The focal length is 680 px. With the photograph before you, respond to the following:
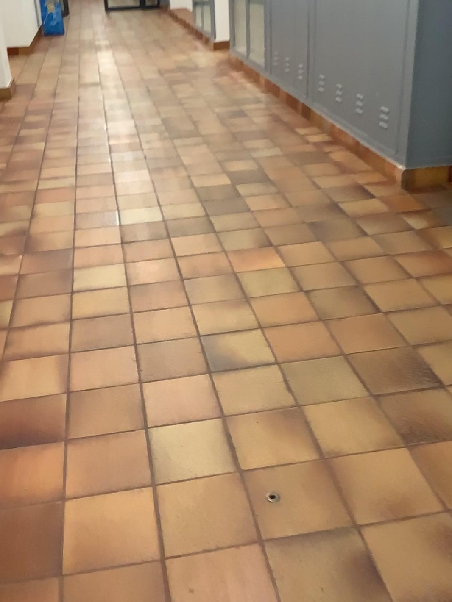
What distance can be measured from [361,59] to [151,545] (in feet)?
11.7

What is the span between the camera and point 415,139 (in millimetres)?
3880

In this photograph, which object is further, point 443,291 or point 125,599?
point 443,291

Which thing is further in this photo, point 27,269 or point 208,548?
point 27,269

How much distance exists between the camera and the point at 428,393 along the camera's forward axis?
7.40 ft

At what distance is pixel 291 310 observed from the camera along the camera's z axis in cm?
277

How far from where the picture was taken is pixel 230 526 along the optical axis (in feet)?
5.87

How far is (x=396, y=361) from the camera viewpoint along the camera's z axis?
2.43 metres

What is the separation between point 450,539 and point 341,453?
38cm

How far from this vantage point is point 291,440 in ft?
6.79

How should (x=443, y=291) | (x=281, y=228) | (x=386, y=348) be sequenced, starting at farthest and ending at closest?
(x=281, y=228)
(x=443, y=291)
(x=386, y=348)

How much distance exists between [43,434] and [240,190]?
2.33 metres

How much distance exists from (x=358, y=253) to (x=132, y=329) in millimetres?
1193

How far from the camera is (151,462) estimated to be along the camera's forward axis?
6.58 feet

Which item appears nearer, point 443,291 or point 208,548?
point 208,548

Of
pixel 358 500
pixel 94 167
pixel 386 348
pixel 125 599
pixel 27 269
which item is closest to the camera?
pixel 125 599

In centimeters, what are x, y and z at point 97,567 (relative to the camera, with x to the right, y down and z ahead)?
(-31, 65, 169)

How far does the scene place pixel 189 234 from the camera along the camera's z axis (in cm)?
350

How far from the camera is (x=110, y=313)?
9.12ft

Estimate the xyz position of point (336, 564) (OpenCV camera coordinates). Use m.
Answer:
(0.26, 0.63, 1.68)

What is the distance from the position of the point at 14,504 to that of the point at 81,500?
18 cm

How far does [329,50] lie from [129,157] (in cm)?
163

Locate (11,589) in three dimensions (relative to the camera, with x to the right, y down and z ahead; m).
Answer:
(-0.51, 0.68, 1.64)
